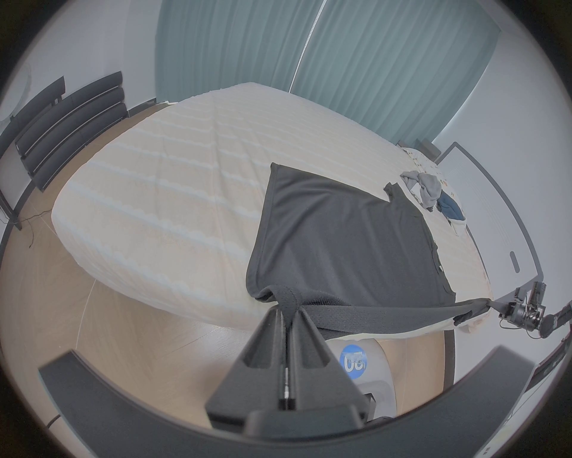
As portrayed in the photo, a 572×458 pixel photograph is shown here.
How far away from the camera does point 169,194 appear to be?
9.07 inches

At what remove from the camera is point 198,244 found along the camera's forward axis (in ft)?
0.68

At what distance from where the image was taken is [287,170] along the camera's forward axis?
0.34 metres

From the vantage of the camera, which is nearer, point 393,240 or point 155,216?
point 155,216

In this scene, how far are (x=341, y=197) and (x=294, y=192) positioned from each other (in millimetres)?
129

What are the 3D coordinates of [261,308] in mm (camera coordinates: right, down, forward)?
(-32, 108, 195)

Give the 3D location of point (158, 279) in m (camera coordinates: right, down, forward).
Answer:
(-0.176, 0.070, 0.171)

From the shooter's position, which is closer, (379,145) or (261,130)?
(261,130)

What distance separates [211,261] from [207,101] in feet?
2.33

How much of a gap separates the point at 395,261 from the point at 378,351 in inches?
11.77

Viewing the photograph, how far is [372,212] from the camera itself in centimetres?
37.5

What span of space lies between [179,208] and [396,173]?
912 millimetres

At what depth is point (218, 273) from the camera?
7.74 inches

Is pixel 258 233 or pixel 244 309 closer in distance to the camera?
pixel 244 309

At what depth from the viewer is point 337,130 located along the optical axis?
70.7cm

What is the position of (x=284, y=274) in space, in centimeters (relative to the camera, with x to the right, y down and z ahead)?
(-0.1, 6.6, 21.6)

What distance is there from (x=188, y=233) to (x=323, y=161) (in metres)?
0.42

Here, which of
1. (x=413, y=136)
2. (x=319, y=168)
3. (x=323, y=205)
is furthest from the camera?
(x=413, y=136)

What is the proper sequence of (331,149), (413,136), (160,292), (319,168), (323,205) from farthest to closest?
(413,136)
(331,149)
(319,168)
(323,205)
(160,292)

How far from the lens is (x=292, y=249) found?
24.3cm

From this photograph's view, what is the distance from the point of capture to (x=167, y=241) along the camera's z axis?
7.57 inches

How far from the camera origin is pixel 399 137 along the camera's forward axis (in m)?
1.35

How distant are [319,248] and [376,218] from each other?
0.22m
